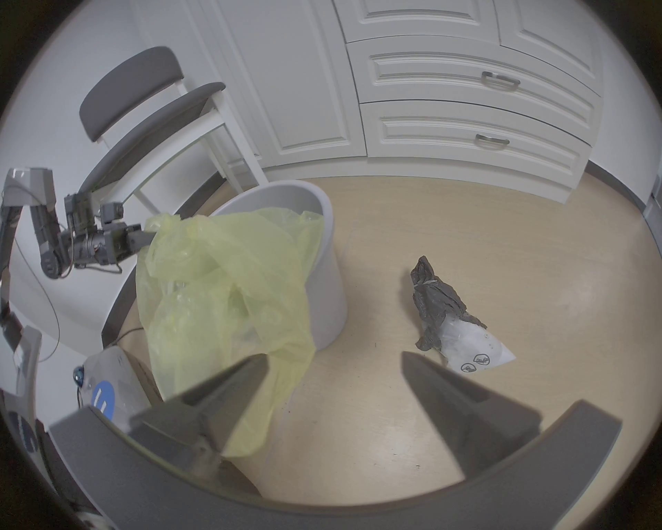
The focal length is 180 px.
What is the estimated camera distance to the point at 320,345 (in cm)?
30.5

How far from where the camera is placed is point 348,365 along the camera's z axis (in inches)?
11.88

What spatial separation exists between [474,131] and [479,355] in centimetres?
56.9

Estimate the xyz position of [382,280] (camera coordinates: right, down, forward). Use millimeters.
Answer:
(113, 33, 385)

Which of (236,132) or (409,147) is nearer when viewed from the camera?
(236,132)

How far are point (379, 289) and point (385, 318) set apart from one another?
66 mm

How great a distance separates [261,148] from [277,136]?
0.349ft

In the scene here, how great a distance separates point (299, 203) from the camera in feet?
0.793

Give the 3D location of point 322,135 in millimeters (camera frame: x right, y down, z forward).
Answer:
(-28, -449, 538)

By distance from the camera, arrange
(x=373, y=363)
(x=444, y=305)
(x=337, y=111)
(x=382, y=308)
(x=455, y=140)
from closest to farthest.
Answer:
(x=444, y=305) → (x=373, y=363) → (x=382, y=308) → (x=455, y=140) → (x=337, y=111)

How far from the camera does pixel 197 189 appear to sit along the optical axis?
2.911ft

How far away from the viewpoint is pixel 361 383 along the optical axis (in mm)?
278

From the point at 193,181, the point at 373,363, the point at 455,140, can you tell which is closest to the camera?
the point at 373,363

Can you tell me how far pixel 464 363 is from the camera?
210mm

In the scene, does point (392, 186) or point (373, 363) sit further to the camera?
point (392, 186)

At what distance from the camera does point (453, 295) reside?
24.1 centimetres

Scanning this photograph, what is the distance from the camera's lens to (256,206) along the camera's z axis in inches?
10.43

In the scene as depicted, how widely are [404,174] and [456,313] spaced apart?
1.762 ft

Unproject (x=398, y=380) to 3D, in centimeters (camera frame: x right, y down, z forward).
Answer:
(11.7, 19.9, 26.4)

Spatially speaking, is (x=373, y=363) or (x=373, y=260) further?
(x=373, y=260)

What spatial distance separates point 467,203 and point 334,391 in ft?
1.972

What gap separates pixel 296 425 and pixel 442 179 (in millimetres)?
788

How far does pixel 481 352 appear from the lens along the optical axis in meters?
0.190
